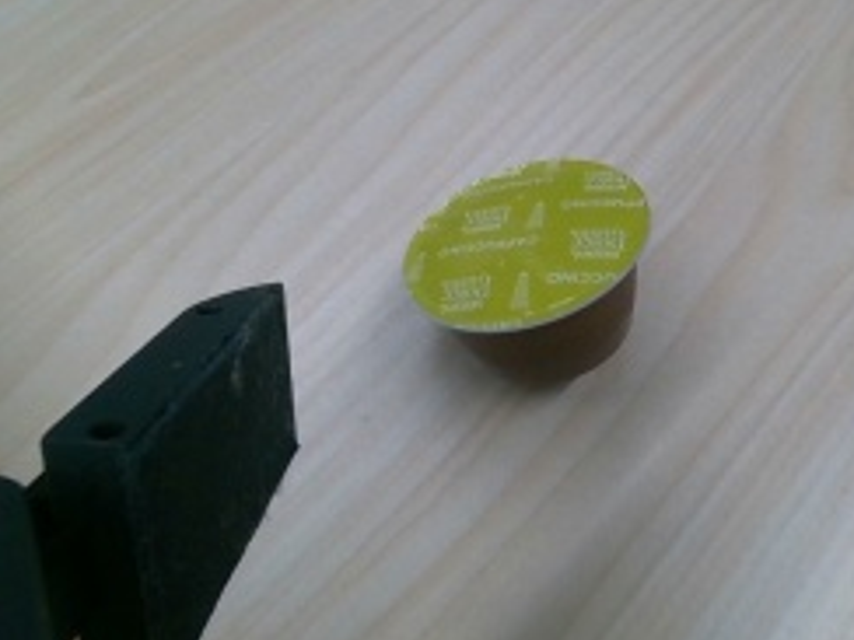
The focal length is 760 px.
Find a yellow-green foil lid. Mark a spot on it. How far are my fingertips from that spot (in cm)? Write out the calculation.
Where the fingertips would meet: at (579, 341), depth: about 11.4 cm
Yellow-green foil lid: at (530, 267), depth: about 15.5 cm
Ahead = object depth - fingertip depth = 15.5 - 11.4 = 4.1 cm
Right of the fingertips: about -0.6 cm
Down from the fingertips: about -1.2 cm
Distance = sqrt(ahead^2 + right^2 + down^2) = sqrt(4.1^2 + (-0.6)^2 + (-1.2)^2) = 4.3 cm
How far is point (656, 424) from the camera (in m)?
0.176
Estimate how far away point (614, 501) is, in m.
0.167
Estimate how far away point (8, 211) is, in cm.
20.7
